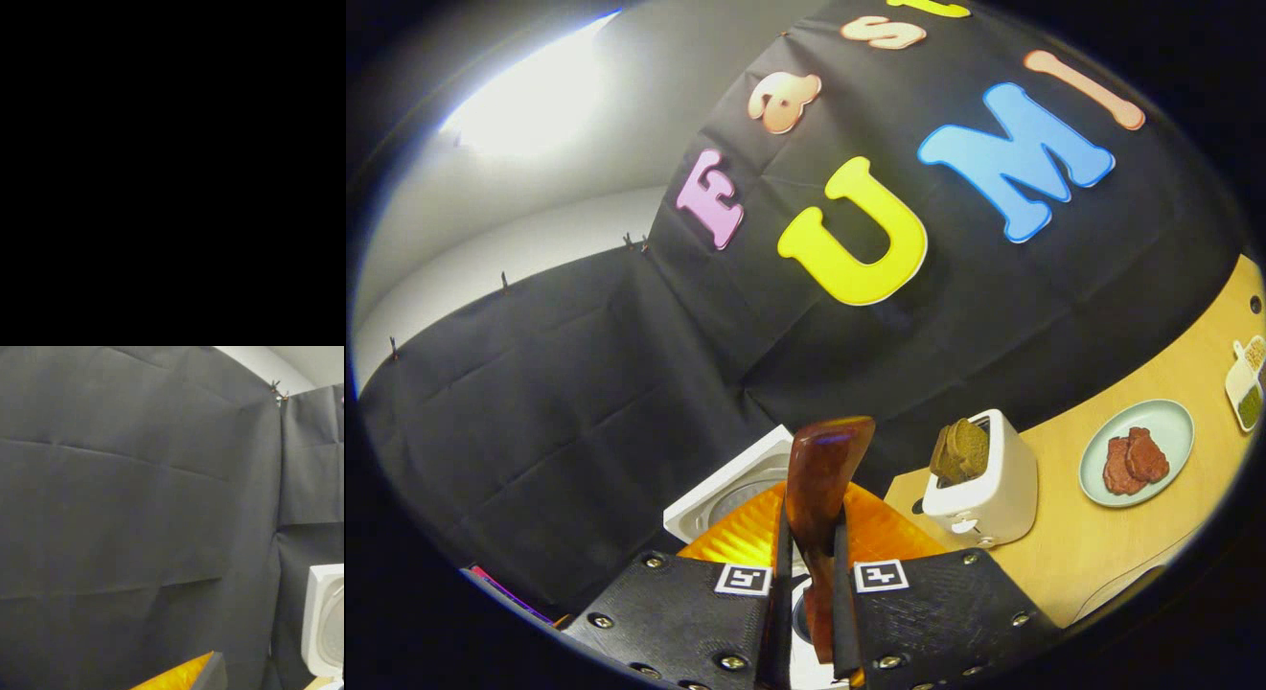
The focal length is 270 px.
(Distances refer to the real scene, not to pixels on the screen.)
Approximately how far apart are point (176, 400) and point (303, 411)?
2.561 ft

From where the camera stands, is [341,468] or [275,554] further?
[275,554]

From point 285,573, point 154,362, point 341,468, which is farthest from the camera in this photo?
point 285,573

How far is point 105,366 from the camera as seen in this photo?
740 millimetres

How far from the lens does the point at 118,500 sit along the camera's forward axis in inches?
30.66

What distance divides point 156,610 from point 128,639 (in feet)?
0.47

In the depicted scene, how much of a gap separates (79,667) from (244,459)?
1.11 m

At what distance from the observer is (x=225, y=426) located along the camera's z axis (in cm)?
107.1

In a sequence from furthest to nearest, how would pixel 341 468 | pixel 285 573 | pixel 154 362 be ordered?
pixel 285 573 > pixel 341 468 > pixel 154 362

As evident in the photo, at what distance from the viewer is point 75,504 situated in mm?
699

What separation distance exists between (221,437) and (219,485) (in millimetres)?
238

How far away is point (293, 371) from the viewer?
2673 mm

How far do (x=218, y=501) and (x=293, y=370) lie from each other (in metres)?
2.96

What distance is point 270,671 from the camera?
1.05 m

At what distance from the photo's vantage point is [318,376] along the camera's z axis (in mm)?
2645

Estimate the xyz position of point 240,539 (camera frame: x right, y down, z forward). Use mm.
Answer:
(283, 101, 1061)

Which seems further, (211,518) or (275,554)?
(275,554)

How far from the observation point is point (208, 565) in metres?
0.95

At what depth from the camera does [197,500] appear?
955mm

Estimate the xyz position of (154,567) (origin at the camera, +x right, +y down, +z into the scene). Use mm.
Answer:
(-63, 173, 826)

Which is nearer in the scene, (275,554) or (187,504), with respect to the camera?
(187,504)

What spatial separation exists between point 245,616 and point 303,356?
129.14 inches

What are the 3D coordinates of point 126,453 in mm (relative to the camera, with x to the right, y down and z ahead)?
(-153, -221, 798)
